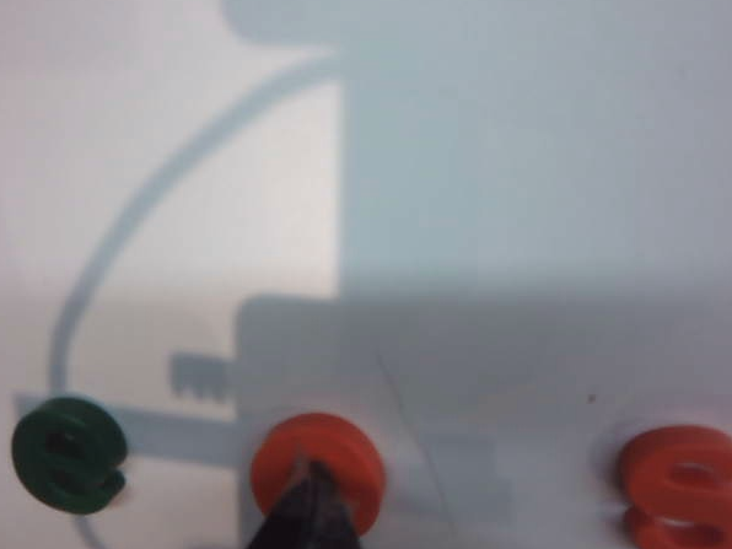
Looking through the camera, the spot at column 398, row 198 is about 8.9 cm away.
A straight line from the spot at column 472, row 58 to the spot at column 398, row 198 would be 2.3 cm long.
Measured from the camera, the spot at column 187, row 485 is 11.3 cm away.
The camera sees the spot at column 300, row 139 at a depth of 8.8 cm.
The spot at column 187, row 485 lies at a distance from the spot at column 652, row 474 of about 8.5 cm.
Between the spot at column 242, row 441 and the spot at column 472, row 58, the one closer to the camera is the spot at column 472, row 58.
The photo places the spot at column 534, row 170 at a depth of 8.4 cm.
